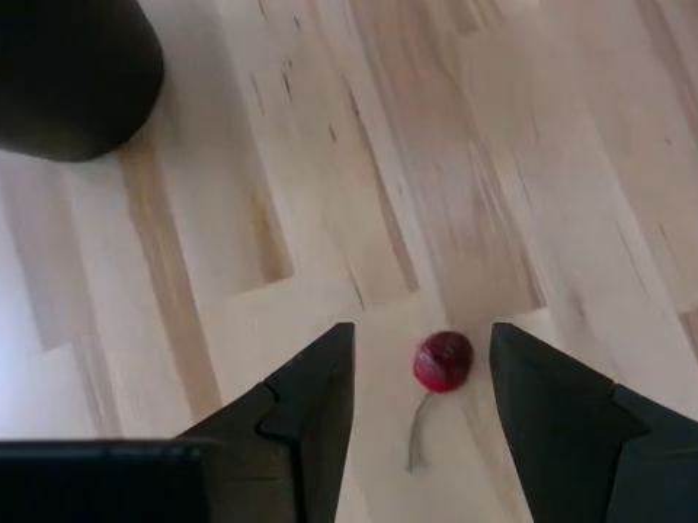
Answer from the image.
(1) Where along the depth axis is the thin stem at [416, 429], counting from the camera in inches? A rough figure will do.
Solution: Approx. 7 inches.
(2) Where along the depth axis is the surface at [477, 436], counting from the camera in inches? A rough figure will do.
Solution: Approx. 7 inches.
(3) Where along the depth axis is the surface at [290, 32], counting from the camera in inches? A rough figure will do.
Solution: Approx. 8 inches.
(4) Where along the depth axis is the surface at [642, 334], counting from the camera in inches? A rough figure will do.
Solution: Approx. 7 inches.
